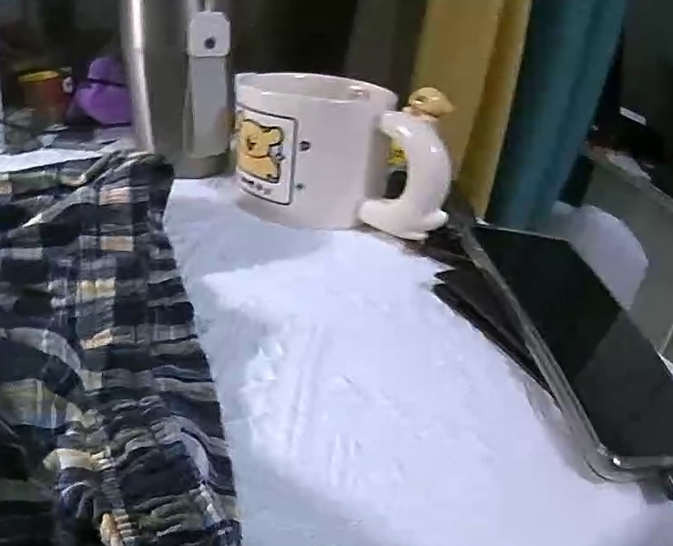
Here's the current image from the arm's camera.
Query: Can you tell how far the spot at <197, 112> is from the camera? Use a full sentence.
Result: The spot at <197, 112> appears at a camera distance of 14.0 inches.
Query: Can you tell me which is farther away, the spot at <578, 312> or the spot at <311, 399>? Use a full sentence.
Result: Of the pair the spot at <578, 312> and the spot at <311, 399>, the one farther out is the spot at <578, 312>.
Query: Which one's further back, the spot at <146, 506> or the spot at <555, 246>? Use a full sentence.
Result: Of the two, the spot at <146, 506> and the spot at <555, 246>, the farther is the spot at <555, 246>.
